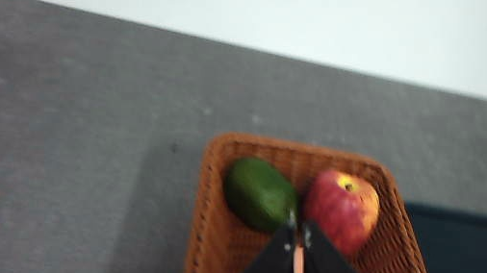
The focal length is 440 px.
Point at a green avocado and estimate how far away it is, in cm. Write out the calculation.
Location: (259, 195)
Edges: (239, 216), (281, 174)
Span in the image = √((281 - 239)² + (216 - 174)²) = 59 px
Actual span ≈ 5.6 cm
Distance = focal length · actual span / span in the image = 440 · 5.6 / 59 = 41.8 cm
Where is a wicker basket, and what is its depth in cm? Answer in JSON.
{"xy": [223, 245], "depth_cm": 38.3}
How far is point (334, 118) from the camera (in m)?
0.63
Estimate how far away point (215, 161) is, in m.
0.40
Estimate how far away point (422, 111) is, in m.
0.72
